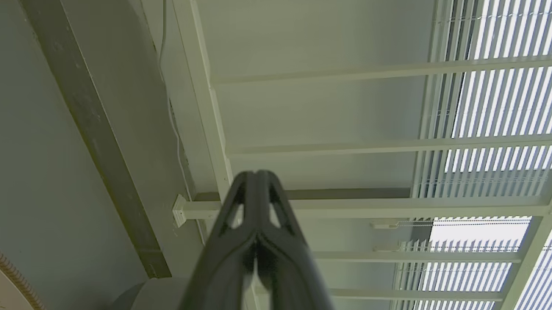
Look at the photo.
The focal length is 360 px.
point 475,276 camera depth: 1.17 m.
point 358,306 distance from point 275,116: 0.74 m.
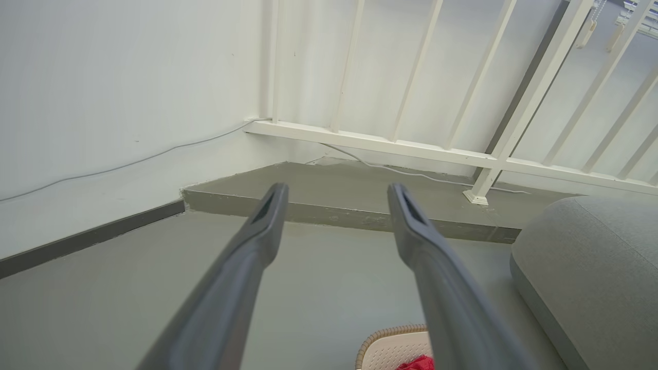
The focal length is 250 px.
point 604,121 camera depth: 0.82 m.
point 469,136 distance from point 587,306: 0.71 m.
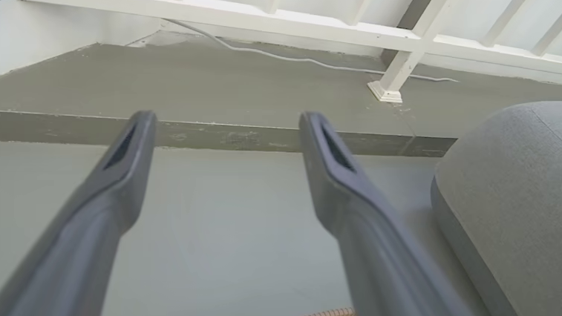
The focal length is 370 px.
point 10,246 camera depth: 0.50 m.
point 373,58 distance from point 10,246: 0.99 m.
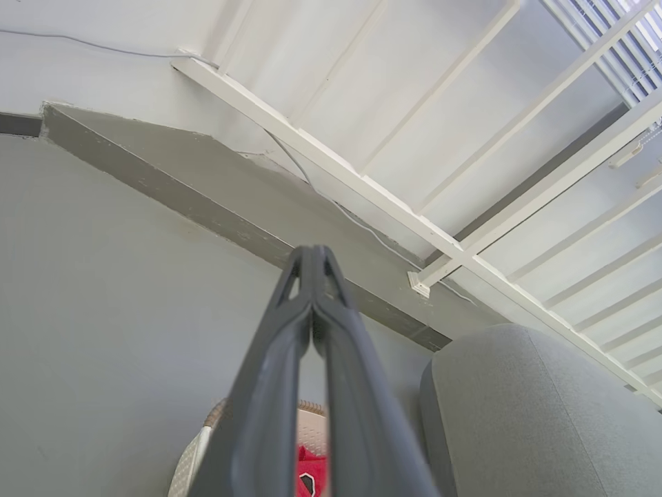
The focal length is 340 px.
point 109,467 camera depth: 0.38 m.
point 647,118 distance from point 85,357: 1.15 m.
